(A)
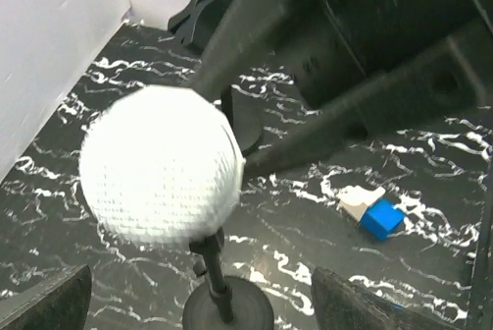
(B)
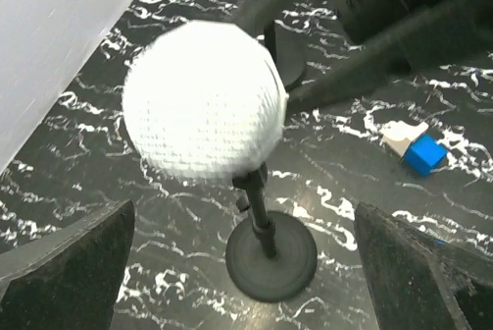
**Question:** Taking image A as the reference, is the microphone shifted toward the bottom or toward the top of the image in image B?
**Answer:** toward the top

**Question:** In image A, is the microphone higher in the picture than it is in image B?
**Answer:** no

